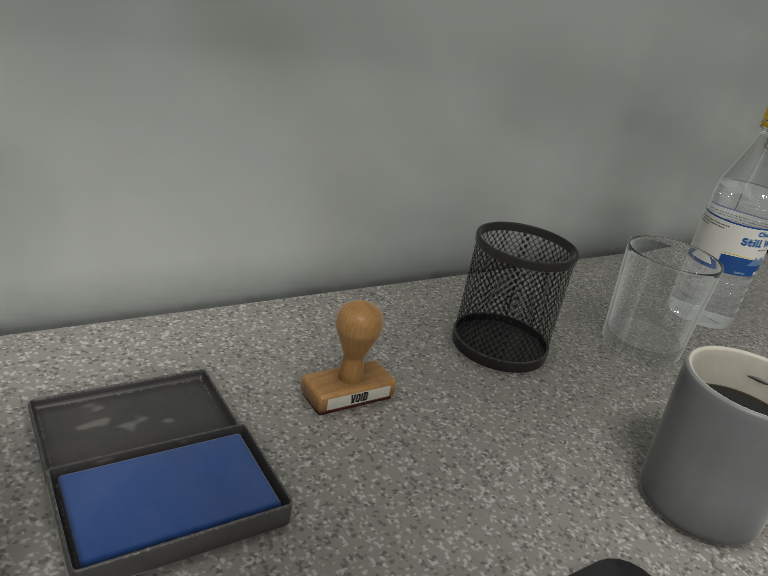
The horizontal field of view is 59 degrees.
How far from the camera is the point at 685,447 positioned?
15.58 inches

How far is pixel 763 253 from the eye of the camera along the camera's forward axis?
0.641 meters

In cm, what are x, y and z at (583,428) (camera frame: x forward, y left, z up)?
(49.1, -14.5, -10.2)

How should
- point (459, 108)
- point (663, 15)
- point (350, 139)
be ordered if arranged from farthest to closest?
point (663, 15), point (459, 108), point (350, 139)

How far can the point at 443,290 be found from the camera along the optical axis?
2.156ft

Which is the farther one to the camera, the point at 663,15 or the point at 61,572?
the point at 663,15

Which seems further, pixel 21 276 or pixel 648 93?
pixel 648 93

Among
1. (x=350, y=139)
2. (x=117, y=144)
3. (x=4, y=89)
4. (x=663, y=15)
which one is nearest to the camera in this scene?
(x=4, y=89)

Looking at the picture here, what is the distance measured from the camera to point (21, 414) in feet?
1.340

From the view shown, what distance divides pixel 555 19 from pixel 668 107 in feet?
0.740

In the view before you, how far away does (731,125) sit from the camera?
0.856m

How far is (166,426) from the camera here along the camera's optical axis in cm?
41.6

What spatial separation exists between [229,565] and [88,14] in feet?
1.120

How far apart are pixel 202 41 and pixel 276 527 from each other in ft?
1.069

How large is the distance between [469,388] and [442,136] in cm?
24.1

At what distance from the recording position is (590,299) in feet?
2.279

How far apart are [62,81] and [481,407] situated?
359mm

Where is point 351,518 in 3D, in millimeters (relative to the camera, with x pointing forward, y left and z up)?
(378, 18, -129)

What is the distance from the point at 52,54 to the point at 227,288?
22.2cm

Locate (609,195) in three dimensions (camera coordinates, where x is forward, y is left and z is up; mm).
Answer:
(791, -264, 108)

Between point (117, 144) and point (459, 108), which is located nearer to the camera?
point (117, 144)

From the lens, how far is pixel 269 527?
0.357 metres

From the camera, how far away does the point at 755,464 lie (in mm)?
374
